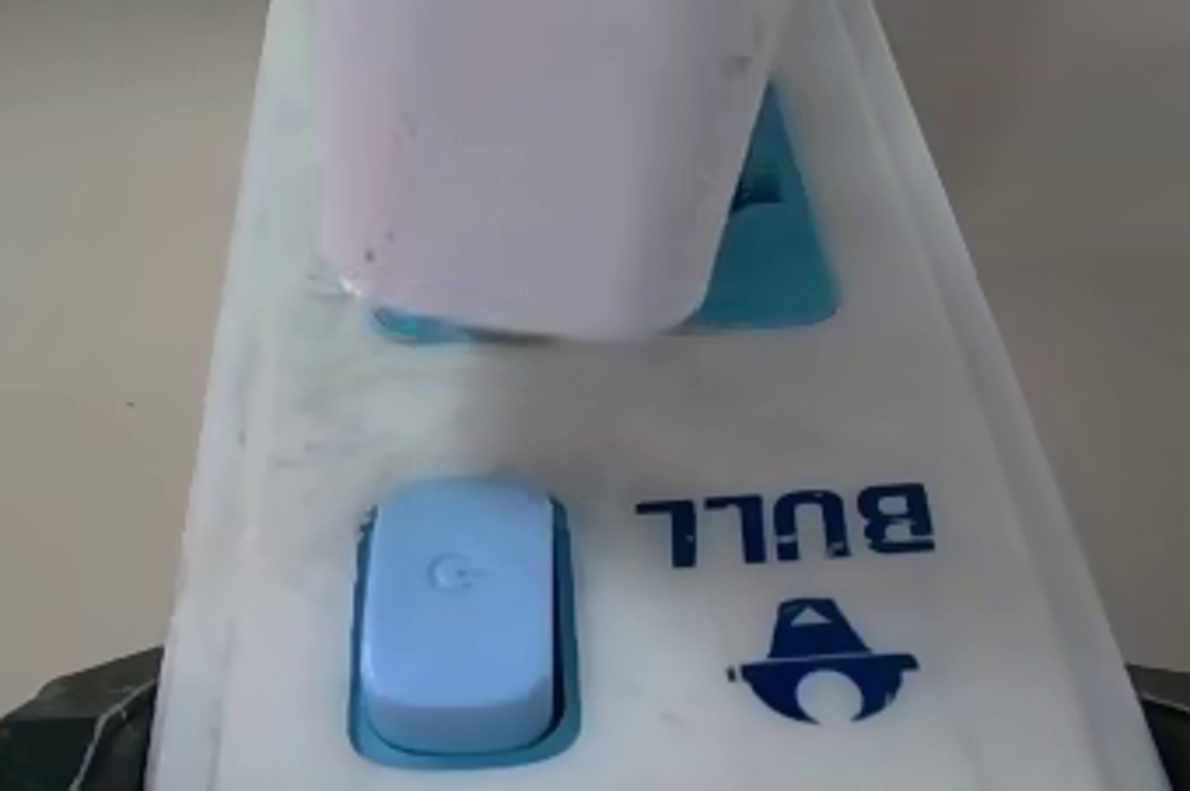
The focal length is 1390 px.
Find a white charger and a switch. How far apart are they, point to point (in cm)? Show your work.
White charger: pixel (582, 5), depth: about 7.0 cm
Switch: pixel (453, 624), depth: about 7.8 cm
Difference across the image: about 3.3 cm
Depth difference = 7.8 - 7.0 = 0.8 cm
Total distance = sqrt(difference across the image^2 + depth difference^2) = sqrt(3.3^2 + 0.8^2) = 3.4 cm
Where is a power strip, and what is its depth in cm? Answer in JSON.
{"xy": [652, 705], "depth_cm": 7.6}
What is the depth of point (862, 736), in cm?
7.4
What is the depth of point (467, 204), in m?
0.082
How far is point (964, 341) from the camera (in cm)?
9.4
